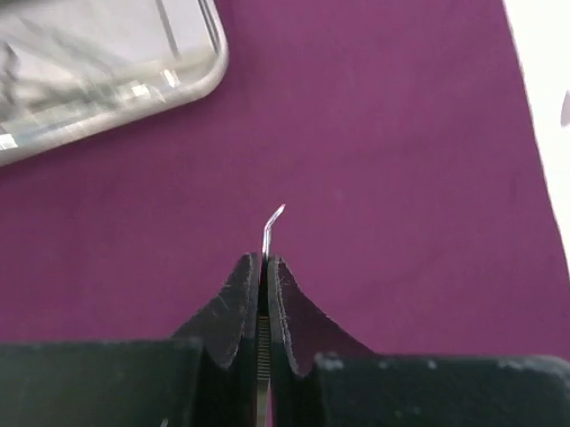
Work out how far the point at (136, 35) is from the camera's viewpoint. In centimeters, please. Close to 30.0 cm.
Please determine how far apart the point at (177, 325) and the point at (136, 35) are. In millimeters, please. About 197 mm, straight-line.
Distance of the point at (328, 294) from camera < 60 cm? Yes
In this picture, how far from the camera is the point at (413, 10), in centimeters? The camera is 30.6 cm from the point at (413, 10).
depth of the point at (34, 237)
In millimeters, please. Looks like 283 mm.
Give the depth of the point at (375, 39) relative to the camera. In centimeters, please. That's 30.3 cm.
